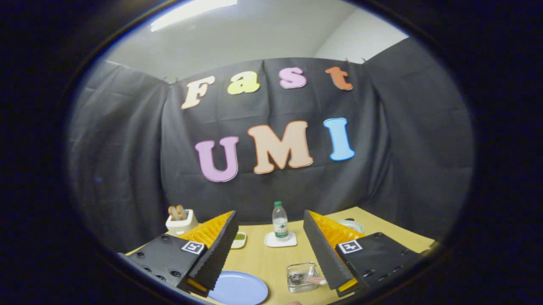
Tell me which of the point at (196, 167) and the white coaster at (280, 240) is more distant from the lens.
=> point at (196, 167)
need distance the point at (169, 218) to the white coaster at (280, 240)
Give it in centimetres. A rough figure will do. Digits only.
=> 52
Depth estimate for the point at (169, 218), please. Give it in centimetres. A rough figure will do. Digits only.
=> 44
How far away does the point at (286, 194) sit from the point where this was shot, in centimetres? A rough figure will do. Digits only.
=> 76
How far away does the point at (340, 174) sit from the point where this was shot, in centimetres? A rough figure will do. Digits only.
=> 75
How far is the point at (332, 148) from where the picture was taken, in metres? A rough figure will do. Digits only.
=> 0.76
